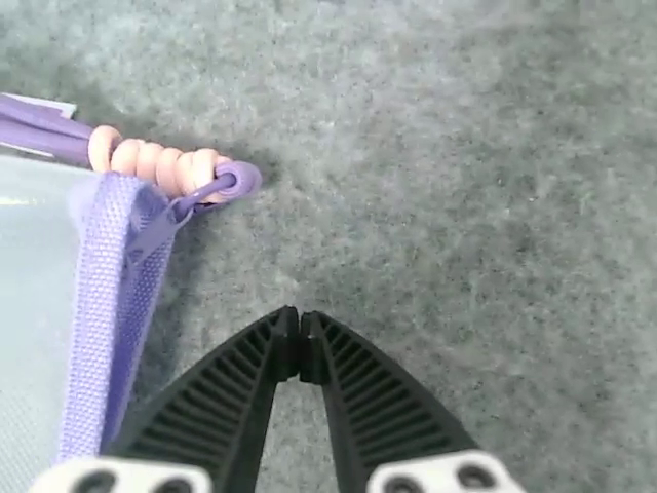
**Can you tell me which is farther away, the surface at (160,428) or the surface at (532,422)? Tell me briefly.**
The surface at (532,422) is the farther one.

**Please tell me the depth of the surface at (418,267) as seen from the camera. Roughly is fine. Tell me briefly.**
Roughly 138 mm from the viewpoint.

**Along the viewing direction, how far away is the surface at (481,236)? Roughly is fine. Tell me briefly.**
Looks like 138 mm.

